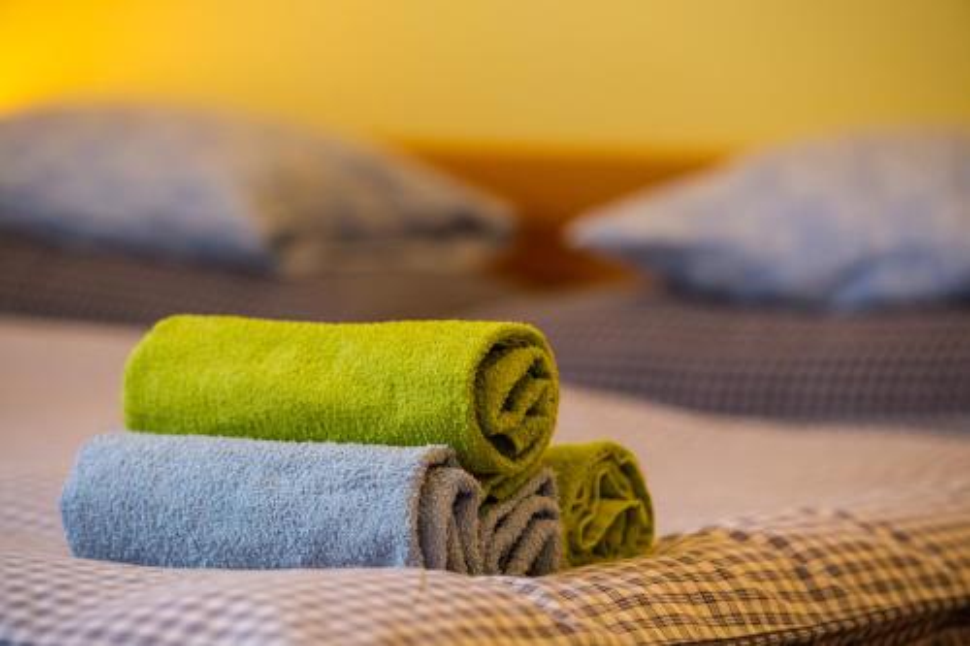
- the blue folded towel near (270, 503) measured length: 27 centimetres
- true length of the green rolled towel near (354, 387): 29 centimetres
